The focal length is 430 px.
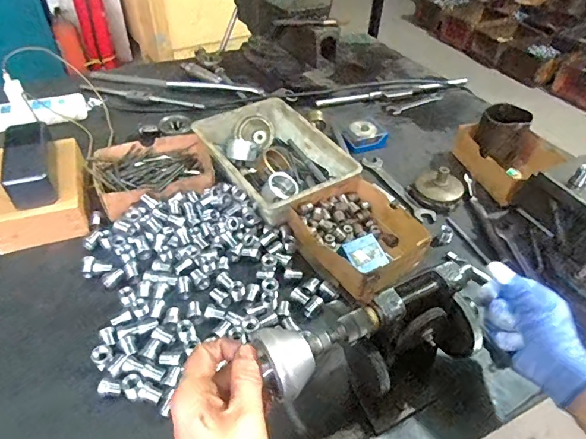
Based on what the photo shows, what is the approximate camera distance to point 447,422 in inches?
17.56

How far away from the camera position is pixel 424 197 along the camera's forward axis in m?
0.685

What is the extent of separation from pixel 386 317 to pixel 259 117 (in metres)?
0.498

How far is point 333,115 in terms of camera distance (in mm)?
873

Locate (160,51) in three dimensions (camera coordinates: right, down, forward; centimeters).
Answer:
(-66.8, -85.1, 216.5)

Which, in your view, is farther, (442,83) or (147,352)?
(442,83)

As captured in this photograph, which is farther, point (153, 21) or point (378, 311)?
point (153, 21)

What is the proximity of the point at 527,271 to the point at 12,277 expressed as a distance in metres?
0.701

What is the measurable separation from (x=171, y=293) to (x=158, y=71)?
62.9cm

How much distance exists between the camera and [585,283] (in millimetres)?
558

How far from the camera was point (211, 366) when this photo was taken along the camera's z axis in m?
0.297

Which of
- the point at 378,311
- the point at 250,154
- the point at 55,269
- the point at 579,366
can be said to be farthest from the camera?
the point at 250,154

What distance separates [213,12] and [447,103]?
150.4 cm

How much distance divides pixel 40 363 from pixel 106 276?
123 mm

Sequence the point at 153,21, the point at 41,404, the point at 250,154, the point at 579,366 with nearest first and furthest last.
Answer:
the point at 579,366 < the point at 41,404 < the point at 250,154 < the point at 153,21

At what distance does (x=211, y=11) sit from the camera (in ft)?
6.712

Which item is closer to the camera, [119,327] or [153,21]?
[119,327]

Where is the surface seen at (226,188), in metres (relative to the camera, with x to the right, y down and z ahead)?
(-0.101, -0.047, 0.656)

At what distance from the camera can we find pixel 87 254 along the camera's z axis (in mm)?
582

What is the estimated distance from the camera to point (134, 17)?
2136 mm

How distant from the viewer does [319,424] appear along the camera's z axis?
426 millimetres

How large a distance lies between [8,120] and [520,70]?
2.646 m

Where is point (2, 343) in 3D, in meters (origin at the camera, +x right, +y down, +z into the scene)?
(-0.342, 0.145, 0.503)
